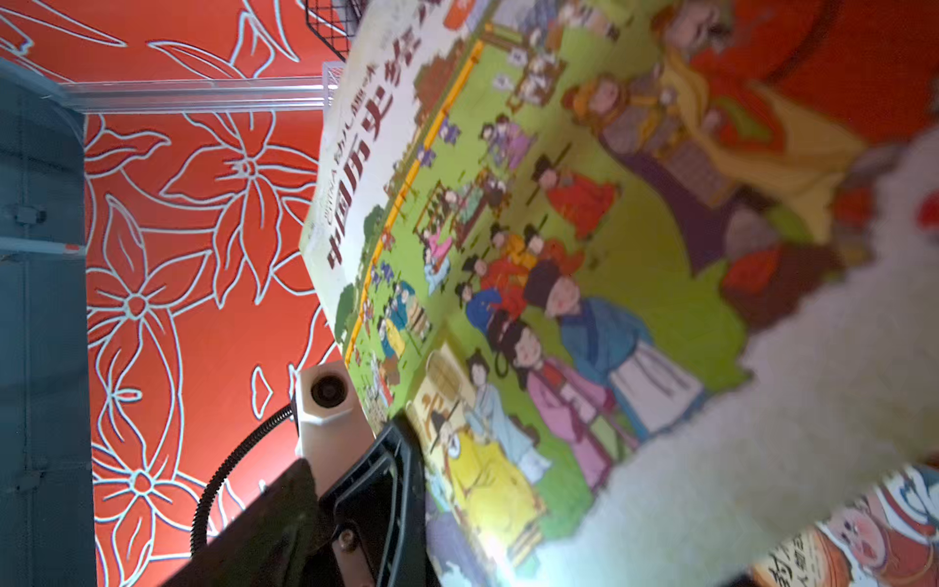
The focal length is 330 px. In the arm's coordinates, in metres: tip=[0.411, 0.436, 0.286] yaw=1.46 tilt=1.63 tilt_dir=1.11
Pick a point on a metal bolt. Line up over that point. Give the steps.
Metal bolt: pixel (347, 536)
Where the gripper would land: (462, 472)
Offset right in the image ≈ 0.037 m (measured in the arm's xy plane; from this camera angle, the point appears left of the landing spot)
Offset up in the image ≈ 0.055 m (measured in the arm's xy plane; from this camera angle, the point appears below the landing spot)
Image right, in the arm's axes = (cos(yaw), sin(yaw)) = (cos(1.46), sin(1.46)) = (0.111, 0.994)
Image up, in the arm's axes = (-sin(yaw), cos(yaw)) = (-0.994, 0.111)
Move = offset right × image right + offset up × image up = 0.037 × (0.111, 0.994) + 0.055 × (-0.994, 0.111) = (-0.051, 0.043) m
Goal = tip + move = (0.411, 0.436) + (-0.051, 0.043) = (0.360, 0.479) m
Distance to move = √((-0.051)² + 0.043²) = 0.067 m
Lined up before the move (within 0.02 m)? 0.067 ≥ 0.02, so no
